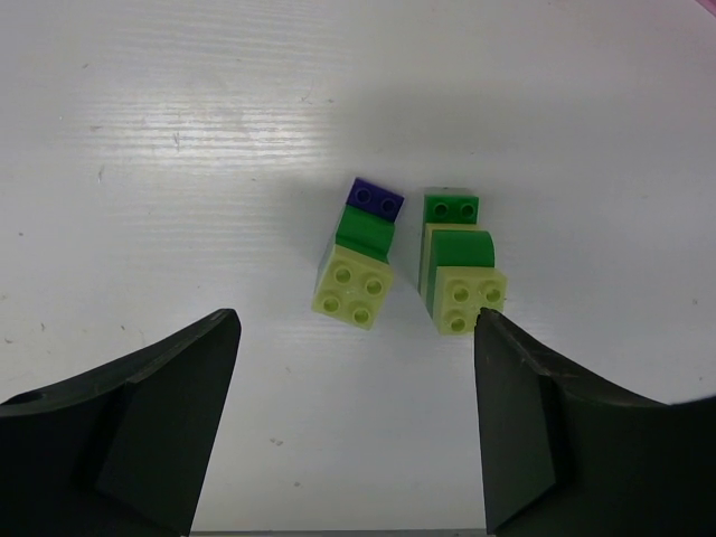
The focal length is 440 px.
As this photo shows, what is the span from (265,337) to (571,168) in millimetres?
221

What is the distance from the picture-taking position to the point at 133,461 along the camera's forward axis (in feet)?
0.265

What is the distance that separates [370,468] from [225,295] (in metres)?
0.167

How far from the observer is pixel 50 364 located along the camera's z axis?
29.1 cm

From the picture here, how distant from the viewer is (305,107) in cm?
25.2

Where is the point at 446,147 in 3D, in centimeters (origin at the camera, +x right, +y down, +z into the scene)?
(5.3, -7.5, 26.1)

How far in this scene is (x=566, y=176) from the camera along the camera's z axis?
26.8 centimetres

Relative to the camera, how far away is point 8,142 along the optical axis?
25.1cm

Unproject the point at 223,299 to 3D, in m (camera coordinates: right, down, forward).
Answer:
(-0.087, 0.017, 0.283)

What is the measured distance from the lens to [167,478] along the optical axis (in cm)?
9.5

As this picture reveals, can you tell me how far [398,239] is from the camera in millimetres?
276

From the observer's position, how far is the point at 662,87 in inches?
10.07

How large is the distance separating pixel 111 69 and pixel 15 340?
186 millimetres

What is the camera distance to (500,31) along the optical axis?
9.60 inches

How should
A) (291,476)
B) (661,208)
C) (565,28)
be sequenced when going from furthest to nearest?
1. (291,476)
2. (661,208)
3. (565,28)

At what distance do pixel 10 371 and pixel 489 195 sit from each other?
0.335m

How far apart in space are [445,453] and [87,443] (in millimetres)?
298

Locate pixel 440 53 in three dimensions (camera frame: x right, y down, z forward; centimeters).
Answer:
(4.6, -12.4, 24.6)

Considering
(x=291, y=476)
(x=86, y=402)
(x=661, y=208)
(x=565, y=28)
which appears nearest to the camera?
(x=86, y=402)

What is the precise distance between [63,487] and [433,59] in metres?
0.253

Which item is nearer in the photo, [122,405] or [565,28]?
[122,405]

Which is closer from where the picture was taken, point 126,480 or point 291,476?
point 126,480

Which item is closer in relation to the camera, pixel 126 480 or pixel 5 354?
pixel 126 480
